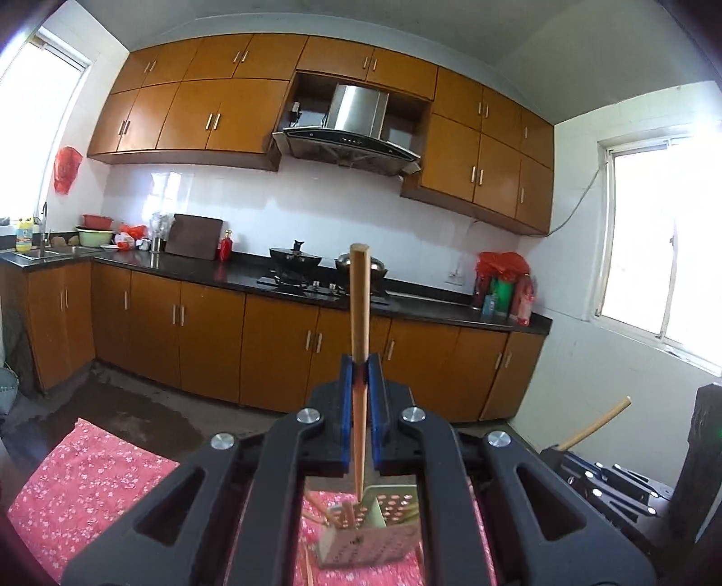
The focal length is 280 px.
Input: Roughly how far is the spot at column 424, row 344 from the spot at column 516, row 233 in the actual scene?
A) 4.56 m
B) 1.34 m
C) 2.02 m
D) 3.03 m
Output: B)
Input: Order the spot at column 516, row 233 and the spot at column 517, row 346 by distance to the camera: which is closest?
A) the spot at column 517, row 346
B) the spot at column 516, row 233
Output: A)
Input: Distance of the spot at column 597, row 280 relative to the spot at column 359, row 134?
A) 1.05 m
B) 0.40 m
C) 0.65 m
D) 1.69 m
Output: D)
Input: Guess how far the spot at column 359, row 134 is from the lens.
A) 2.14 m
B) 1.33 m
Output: B)
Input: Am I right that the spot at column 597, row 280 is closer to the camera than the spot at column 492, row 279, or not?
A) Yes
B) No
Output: A)
